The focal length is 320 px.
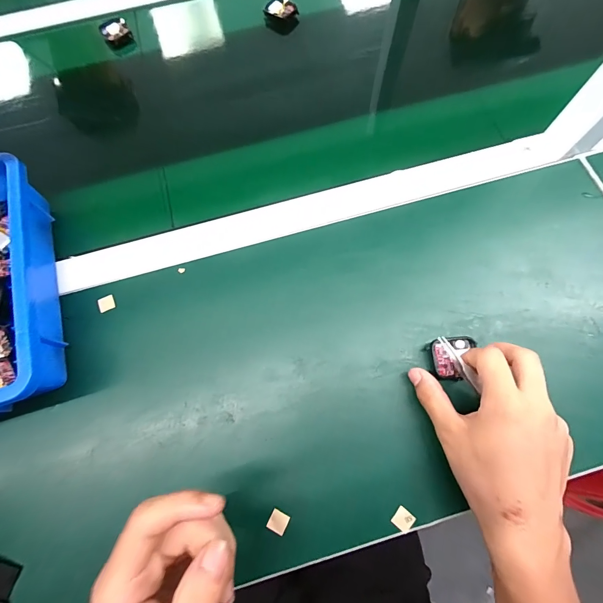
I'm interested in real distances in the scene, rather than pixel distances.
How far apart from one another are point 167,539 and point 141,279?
0.797ft

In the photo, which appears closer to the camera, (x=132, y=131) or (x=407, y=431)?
(x=407, y=431)

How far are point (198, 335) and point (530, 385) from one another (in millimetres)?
297

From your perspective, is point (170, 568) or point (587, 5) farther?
point (587, 5)

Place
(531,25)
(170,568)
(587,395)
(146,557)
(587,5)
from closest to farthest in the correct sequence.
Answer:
(146,557)
(170,568)
(587,395)
(587,5)
(531,25)

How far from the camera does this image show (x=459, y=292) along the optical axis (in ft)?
1.091

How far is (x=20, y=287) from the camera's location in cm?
27.6

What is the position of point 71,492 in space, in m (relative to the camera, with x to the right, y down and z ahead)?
(-0.206, 0.171, 0.284)

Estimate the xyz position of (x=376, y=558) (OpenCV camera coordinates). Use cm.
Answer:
(8.1, 27.8, 34.3)

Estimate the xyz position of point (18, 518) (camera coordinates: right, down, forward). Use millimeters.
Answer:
(-254, 195, 286)

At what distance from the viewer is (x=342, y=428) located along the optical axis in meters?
0.297

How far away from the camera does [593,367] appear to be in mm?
311

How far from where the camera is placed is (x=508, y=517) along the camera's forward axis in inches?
8.67

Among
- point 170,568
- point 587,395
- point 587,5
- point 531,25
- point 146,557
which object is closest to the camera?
point 146,557

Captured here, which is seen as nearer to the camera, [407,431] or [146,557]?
[146,557]

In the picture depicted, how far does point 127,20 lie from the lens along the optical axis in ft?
1.549

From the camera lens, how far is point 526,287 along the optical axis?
326mm

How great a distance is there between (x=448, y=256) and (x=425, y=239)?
3.1 cm

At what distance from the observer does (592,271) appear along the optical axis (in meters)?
0.329

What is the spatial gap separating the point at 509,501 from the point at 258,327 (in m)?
0.246

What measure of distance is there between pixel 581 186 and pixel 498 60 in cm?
90.9

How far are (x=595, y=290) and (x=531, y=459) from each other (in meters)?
0.211

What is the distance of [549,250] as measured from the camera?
0.336 metres
